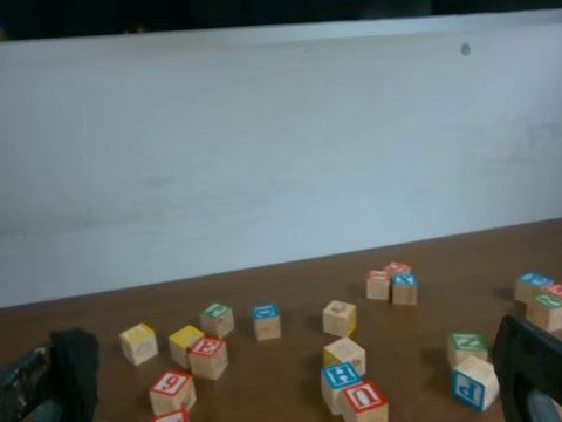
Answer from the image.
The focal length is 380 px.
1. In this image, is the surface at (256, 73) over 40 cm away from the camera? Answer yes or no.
yes
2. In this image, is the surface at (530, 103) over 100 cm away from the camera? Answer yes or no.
no
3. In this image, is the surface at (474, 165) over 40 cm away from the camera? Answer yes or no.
yes
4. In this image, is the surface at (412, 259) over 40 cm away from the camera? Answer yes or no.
yes
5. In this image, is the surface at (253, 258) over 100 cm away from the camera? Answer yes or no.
no
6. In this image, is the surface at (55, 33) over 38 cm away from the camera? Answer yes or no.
yes
